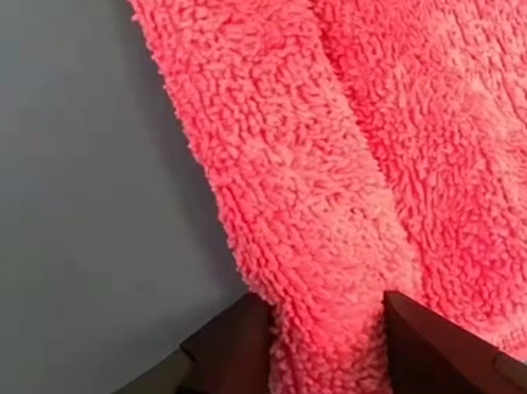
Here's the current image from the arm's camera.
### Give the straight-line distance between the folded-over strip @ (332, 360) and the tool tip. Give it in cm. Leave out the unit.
1.3

